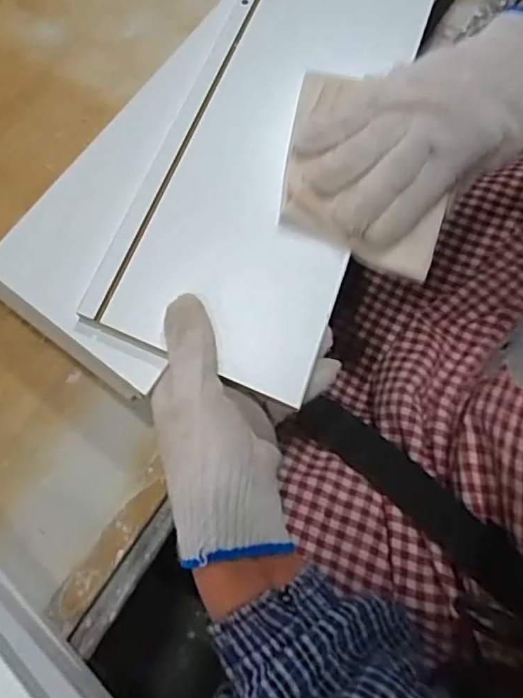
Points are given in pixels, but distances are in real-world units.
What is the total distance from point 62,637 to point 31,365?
0.164 m

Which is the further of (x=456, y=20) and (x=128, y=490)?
(x=456, y=20)

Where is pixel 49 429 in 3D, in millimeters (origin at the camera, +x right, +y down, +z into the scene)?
(-149, 52, 396)

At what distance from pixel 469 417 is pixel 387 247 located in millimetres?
130

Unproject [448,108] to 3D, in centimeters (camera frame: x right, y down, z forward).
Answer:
(11.4, -14.9, 33.7)

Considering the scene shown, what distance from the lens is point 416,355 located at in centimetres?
48.2

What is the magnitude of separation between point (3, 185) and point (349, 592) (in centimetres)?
39.3

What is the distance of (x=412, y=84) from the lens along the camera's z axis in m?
0.344

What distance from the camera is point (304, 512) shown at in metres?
0.452

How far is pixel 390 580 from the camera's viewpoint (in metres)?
0.431

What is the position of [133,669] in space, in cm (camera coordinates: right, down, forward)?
(-24.3, 54.0, 114.7)

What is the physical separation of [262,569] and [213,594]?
0.028 meters

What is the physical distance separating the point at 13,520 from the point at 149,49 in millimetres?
400

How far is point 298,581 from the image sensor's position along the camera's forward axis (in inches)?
12.74

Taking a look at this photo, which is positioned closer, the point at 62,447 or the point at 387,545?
the point at 62,447

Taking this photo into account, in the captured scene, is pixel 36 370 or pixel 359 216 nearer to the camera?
pixel 359 216

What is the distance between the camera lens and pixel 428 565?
1.420 ft

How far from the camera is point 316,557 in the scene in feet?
1.457

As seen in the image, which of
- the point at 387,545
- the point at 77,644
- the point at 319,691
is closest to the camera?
the point at 319,691

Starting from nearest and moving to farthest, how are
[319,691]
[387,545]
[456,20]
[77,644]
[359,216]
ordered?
[319,691] → [359,216] → [77,644] → [387,545] → [456,20]

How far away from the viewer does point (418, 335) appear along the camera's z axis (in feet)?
1.618

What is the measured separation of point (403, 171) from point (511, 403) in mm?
158

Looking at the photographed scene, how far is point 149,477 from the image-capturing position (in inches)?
15.58
